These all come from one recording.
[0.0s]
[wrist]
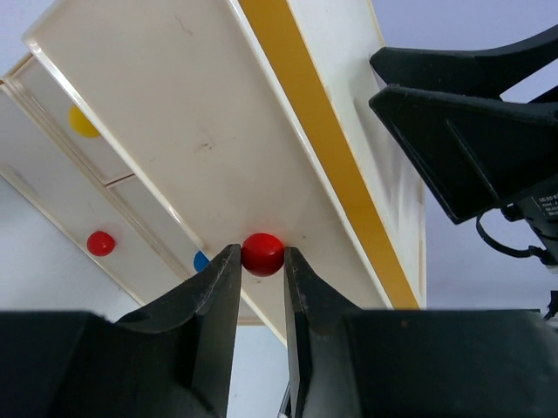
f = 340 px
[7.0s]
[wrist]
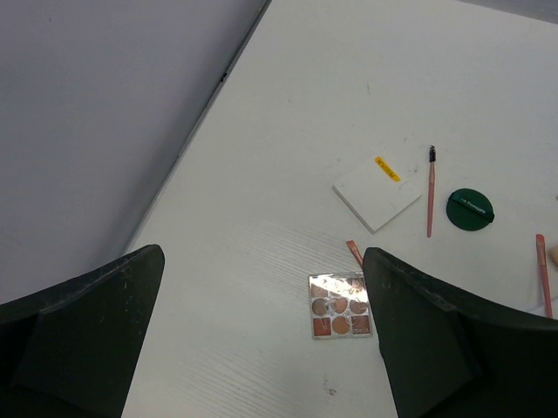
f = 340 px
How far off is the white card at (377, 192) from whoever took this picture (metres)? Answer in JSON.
{"estimate_m": 0.406}

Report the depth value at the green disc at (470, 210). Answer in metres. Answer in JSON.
{"estimate_m": 0.391}

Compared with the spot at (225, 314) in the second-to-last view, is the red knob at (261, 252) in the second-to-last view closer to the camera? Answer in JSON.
{"estimate": false}

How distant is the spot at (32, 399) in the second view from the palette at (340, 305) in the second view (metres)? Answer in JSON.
{"estimate_m": 0.334}

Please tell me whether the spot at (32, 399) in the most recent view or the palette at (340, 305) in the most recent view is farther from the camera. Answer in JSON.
{"estimate": "palette at (340, 305) in the most recent view"}

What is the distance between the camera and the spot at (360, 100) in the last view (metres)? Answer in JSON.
{"estimate_m": 0.460}

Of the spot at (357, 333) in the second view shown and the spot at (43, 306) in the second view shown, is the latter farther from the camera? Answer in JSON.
{"estimate": false}

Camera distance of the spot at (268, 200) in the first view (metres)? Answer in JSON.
{"estimate_m": 0.140}

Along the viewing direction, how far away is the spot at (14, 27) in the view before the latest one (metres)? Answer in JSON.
{"estimate_m": 0.263}

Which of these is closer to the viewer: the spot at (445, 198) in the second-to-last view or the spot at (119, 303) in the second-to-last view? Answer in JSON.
{"estimate": "spot at (445, 198) in the second-to-last view"}

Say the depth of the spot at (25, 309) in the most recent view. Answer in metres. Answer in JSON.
{"estimate_m": 0.077}

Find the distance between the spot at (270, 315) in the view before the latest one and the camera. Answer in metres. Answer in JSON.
{"estimate_m": 0.189}

